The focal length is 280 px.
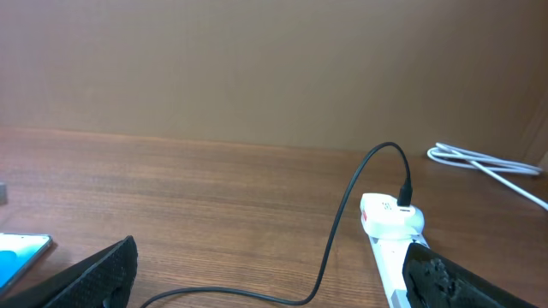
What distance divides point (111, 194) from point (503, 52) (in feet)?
2.41

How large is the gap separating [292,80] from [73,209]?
43.4cm

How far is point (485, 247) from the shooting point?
0.37m

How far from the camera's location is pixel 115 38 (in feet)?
1.81

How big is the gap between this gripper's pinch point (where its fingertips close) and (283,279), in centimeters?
23.9

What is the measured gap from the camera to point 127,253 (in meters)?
0.09

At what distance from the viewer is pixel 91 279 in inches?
2.79

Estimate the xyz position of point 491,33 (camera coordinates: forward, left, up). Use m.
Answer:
(0.501, -0.402, 0.218)

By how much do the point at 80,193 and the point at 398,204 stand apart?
46.5 centimetres

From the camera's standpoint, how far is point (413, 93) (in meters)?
0.56

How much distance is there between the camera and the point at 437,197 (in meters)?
0.48

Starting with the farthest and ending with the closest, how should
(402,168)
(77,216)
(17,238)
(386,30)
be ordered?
1. (402,168)
2. (386,30)
3. (77,216)
4. (17,238)

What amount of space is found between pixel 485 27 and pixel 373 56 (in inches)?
7.82

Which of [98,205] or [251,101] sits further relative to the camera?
[251,101]

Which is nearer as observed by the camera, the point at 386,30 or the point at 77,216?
the point at 77,216

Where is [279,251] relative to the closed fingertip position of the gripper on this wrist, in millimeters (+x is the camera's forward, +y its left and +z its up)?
(250, -10, -88)

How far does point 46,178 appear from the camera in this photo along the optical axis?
0.47 m

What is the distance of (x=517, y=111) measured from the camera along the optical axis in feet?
1.84

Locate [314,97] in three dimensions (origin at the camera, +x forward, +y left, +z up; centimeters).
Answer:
(57.8, -9.0, 11.5)

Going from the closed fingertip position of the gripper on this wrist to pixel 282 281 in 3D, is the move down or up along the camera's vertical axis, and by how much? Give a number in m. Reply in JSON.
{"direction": "down", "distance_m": 0.107}

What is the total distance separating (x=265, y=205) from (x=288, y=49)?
1.004 ft

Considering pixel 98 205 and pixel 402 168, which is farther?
pixel 402 168

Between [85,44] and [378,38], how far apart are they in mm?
584

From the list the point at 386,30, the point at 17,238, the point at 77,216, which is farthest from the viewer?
the point at 386,30

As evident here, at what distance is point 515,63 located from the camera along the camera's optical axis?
20.50 inches

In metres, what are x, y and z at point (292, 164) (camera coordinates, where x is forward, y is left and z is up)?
(0.553, -0.042, -0.023)

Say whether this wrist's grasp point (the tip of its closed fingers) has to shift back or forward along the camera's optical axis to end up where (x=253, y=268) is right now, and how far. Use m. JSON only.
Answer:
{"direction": "forward", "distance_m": 0.225}
